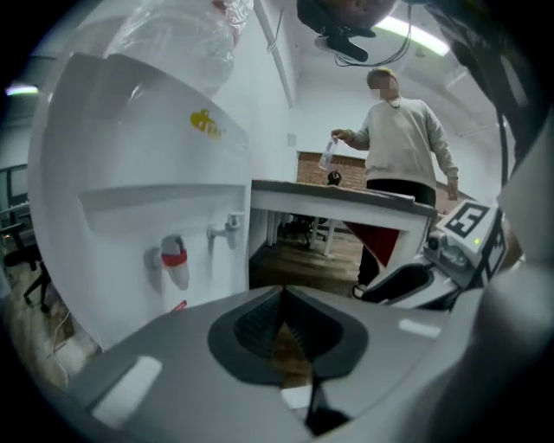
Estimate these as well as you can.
What's the additional depth of point (351, 183) compared with point (364, 320) in inches? Return JSON.
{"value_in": 80.1}
Estimate the camera's range to point (179, 125). [inches] Return JSON.
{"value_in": 3.4}
Which one is less deep in the scene, point (245, 144) or point (175, 253)? Return JSON.
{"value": "point (175, 253)"}
How far does point (241, 231) lie from the point of view of this shot in inches? Return JSON.
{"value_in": 11.1}
what depth is point (318, 261) at
[inches] Return JSON.
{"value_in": 51.9}
